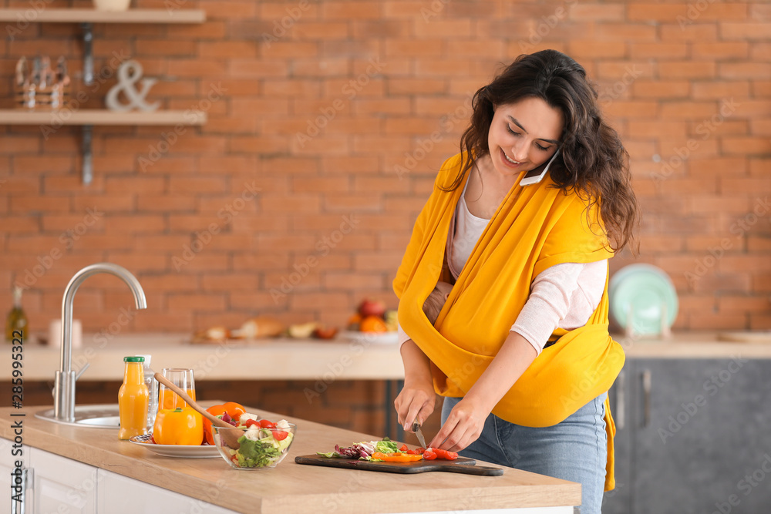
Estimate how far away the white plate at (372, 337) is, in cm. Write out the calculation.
Opposite edges: (338, 337), (398, 338)
Actual span ~ 14.8 cm
Apparent span = sqrt((398 - 338)**2 + (338 - 337)**2) = 60 px
Focal length ~ 1740 px
Depth = focal length * actual span / apparent span = 1740 * 14.8 / 60 = 429.2 cm
